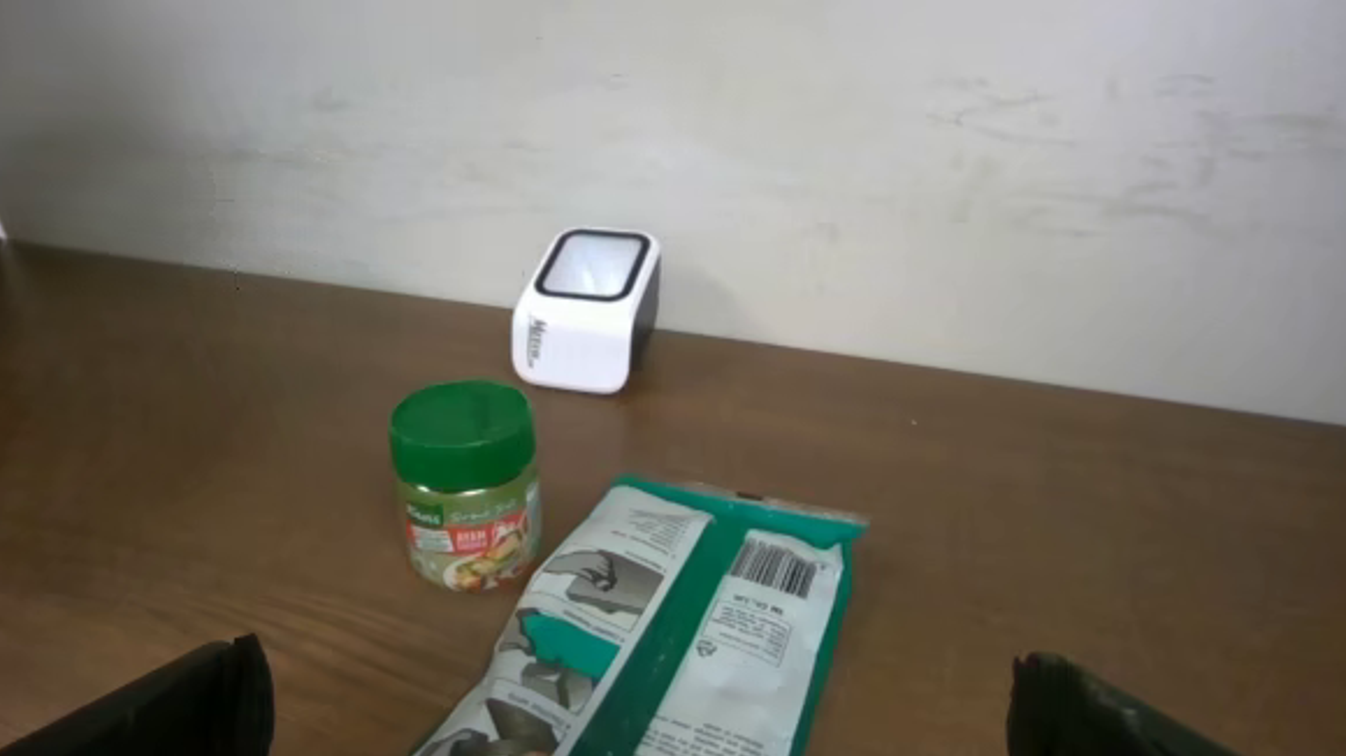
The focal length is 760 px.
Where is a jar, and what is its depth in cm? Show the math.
Position in the image: (460, 420)
Endpoints: (454, 384), (483, 588)
Size in pixels = √((483 - 454)² + (588 - 384)²) = 206 px
True size ≈ 9.9 cm
Distance = focal length × true size / size in pixels = 760 × 9.9 / 206 = 36.5 cm
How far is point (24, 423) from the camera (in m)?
0.515
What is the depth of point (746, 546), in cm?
36.8
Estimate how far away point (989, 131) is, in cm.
50.6
